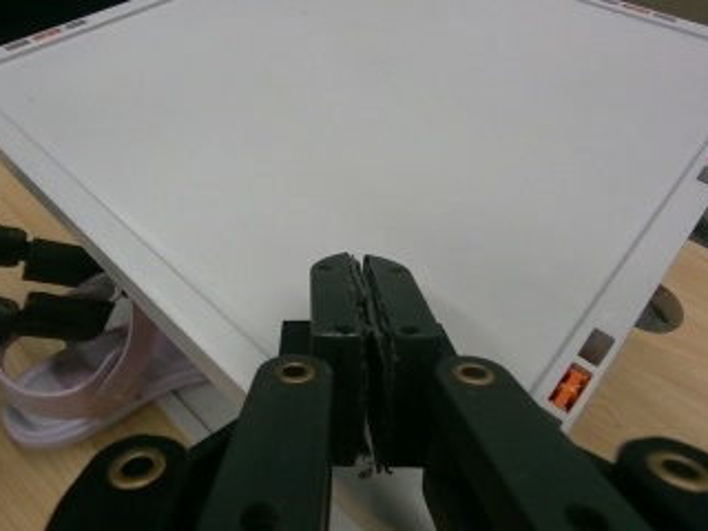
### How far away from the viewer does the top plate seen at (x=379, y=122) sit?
I'd say 0.167 metres.

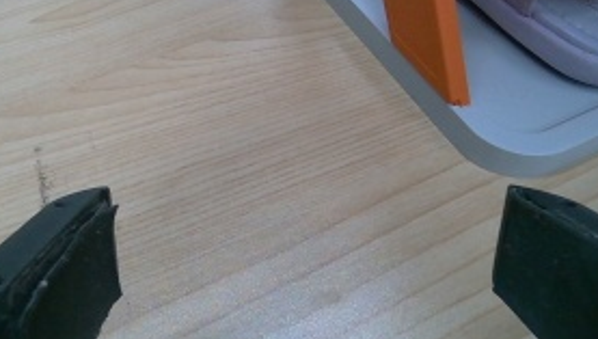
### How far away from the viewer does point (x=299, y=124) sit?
I'd say 0.177 metres.

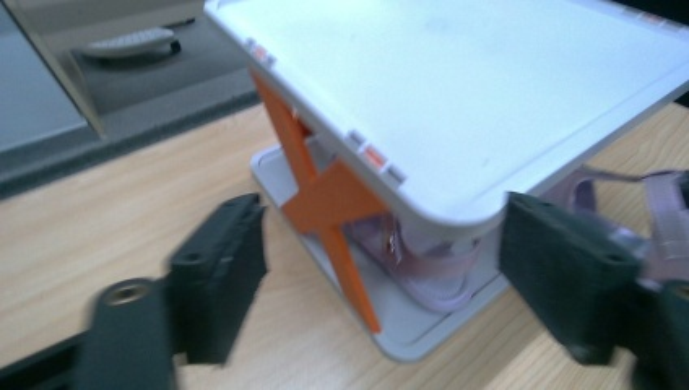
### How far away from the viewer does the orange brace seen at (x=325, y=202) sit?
I'd say 0.217 metres.

